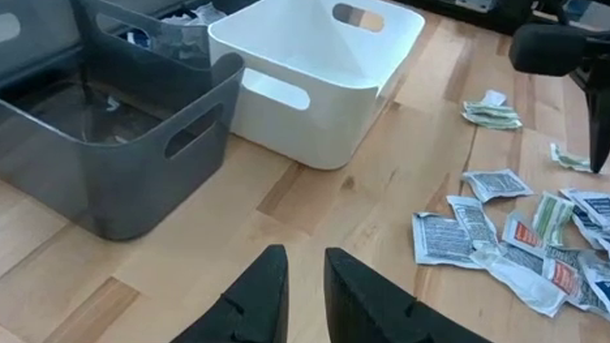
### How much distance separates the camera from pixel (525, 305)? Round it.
29 cm

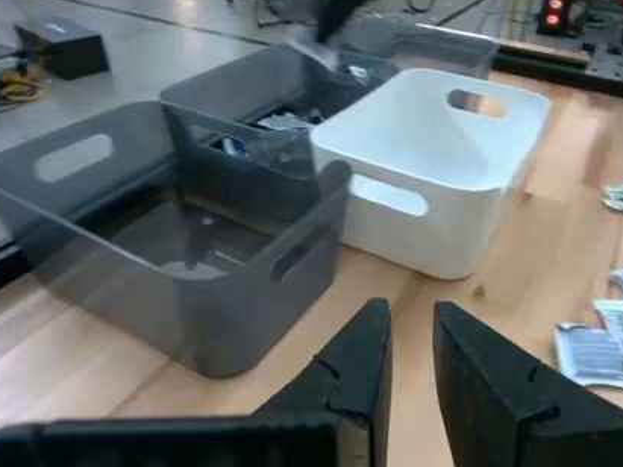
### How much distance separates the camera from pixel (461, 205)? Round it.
31 cm

